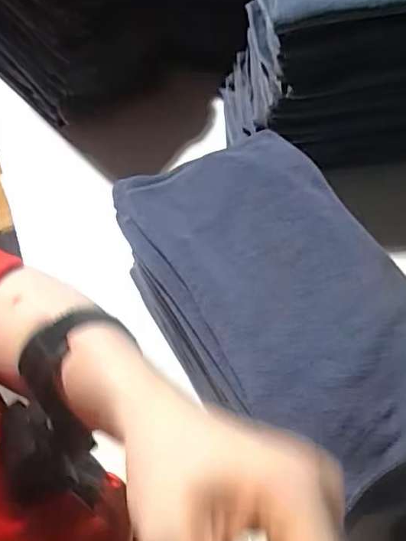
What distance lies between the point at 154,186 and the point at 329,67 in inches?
10.44

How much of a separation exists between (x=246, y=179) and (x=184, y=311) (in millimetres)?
141

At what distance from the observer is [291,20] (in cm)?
58.0

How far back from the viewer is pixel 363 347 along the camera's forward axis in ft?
1.242

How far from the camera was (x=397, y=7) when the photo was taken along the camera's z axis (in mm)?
565

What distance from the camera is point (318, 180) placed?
484 millimetres

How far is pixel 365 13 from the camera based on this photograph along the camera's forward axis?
566mm

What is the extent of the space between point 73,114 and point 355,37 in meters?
0.412

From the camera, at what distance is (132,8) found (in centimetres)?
74.8

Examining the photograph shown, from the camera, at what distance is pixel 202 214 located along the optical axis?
470mm

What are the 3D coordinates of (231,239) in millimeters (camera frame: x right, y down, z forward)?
(26, -22, 444)

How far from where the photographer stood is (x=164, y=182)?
0.503m

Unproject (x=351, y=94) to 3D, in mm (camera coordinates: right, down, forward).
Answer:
(180, -202, 634)

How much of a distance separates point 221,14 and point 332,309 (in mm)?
541

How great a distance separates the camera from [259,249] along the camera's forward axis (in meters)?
0.432

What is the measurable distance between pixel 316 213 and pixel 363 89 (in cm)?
25.3

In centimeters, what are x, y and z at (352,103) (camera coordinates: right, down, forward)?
(18.5, -19.5, 64.5)

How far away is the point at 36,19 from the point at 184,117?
0.244 metres
